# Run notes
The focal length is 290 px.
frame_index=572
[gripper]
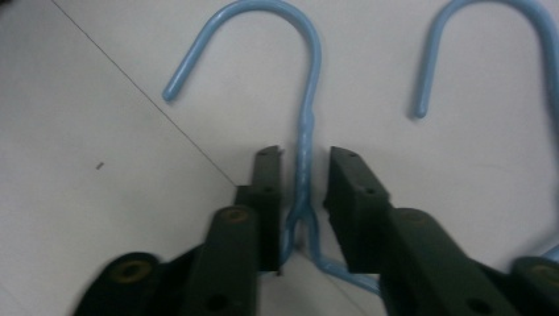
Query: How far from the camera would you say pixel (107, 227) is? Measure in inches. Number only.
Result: 4.4
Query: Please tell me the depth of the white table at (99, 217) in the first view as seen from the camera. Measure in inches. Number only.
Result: 4.4
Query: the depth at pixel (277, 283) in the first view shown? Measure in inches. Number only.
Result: 4.3
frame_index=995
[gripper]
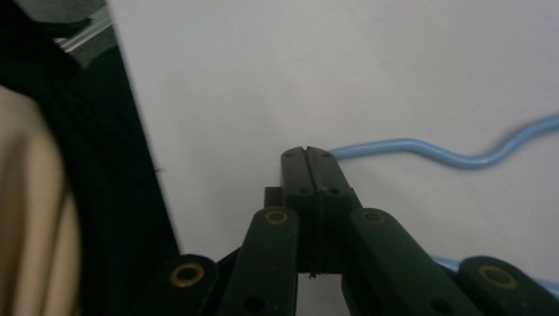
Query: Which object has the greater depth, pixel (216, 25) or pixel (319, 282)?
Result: pixel (216, 25)
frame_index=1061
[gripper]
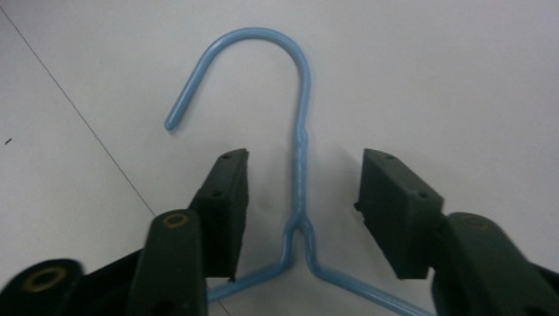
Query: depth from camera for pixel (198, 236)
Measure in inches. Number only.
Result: 2.4
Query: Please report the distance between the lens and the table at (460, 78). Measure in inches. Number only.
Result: 4.6
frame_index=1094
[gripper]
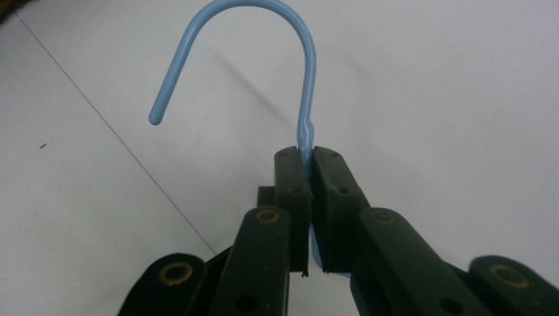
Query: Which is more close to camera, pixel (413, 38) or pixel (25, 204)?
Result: pixel (25, 204)
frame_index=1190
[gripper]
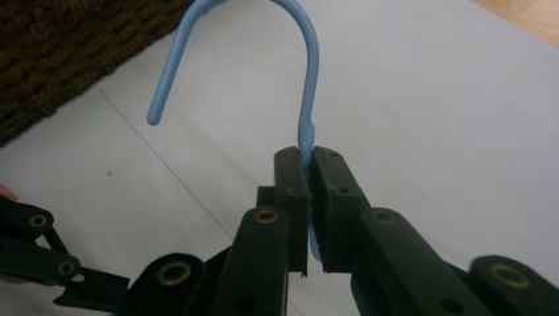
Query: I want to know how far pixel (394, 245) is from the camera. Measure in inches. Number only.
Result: 2.4
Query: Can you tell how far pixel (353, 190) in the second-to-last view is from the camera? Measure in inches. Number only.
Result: 3.0
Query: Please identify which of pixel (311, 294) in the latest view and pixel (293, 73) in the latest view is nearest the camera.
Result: pixel (311, 294) in the latest view
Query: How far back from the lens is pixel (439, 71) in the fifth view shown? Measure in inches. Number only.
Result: 9.2
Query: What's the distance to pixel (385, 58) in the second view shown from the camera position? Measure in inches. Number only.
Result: 4.6
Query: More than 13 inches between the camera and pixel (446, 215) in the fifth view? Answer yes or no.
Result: no
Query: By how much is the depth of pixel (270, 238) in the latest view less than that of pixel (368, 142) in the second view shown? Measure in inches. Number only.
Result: 1.9
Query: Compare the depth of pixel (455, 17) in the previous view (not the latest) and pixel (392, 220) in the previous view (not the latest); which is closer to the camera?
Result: pixel (392, 220) in the previous view (not the latest)
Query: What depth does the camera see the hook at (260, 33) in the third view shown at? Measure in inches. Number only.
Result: 4.8
